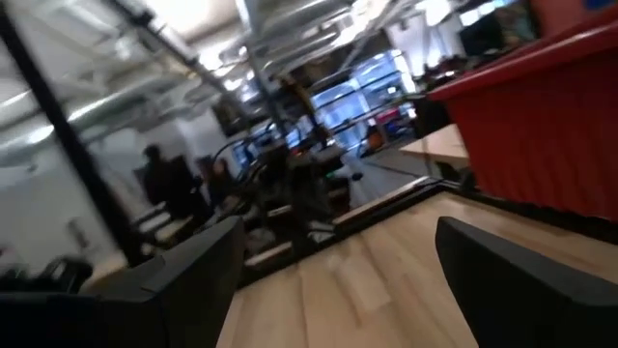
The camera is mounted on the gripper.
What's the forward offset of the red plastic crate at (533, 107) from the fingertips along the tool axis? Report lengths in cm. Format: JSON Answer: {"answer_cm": 26.8}
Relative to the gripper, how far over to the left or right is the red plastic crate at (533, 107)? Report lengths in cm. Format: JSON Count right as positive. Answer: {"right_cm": 24.5}
